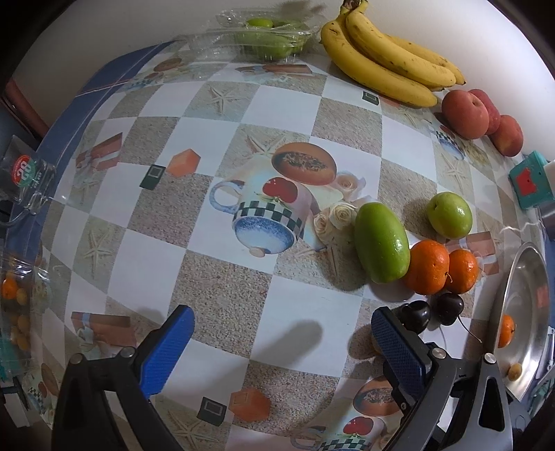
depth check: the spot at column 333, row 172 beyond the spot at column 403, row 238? yes
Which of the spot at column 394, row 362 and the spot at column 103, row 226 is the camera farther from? the spot at column 103, row 226
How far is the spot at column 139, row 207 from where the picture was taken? 154 millimeters
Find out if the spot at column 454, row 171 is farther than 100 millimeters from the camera yes
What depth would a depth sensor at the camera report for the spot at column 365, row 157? 167 millimeters
